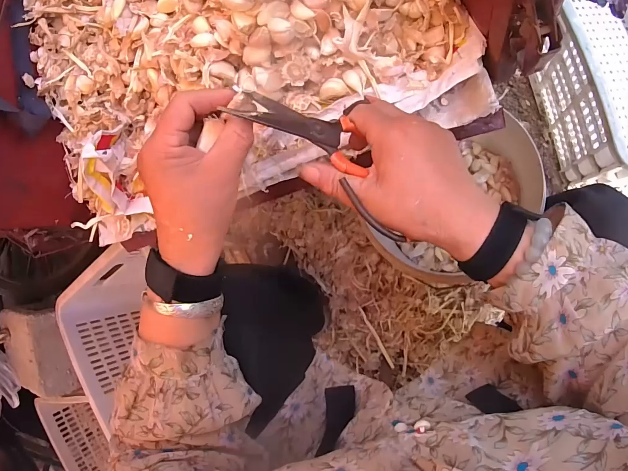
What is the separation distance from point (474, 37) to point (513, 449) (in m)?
0.327

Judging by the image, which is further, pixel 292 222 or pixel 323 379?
pixel 292 222

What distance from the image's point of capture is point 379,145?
0.807 feet

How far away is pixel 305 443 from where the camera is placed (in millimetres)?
339

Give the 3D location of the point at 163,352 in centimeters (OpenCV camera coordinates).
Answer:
(-10.6, 8.3, 24.3)

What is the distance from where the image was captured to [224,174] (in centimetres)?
23.0

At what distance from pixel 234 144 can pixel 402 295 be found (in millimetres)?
525

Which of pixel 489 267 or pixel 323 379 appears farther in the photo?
pixel 323 379

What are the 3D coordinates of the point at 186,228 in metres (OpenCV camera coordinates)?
(-0.080, -0.004, 0.227)

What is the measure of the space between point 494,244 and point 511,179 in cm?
40.5

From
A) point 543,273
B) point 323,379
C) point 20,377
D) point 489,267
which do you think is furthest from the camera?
point 20,377

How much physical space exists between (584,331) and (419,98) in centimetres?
23.8

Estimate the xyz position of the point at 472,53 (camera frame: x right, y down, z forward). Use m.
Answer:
(0.139, -0.161, 0.283)

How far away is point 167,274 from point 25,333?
651mm

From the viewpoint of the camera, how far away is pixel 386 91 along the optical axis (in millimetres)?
328

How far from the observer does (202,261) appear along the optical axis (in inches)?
9.45

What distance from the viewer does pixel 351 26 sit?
0.299 meters

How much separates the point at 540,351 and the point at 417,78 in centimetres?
25.5

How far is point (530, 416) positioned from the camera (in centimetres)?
20.0

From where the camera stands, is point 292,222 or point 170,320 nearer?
point 170,320

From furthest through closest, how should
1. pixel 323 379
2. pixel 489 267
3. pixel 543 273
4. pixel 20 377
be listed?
pixel 20 377, pixel 323 379, pixel 489 267, pixel 543 273

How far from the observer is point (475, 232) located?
22.9cm

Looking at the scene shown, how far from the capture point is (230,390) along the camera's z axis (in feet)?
0.889
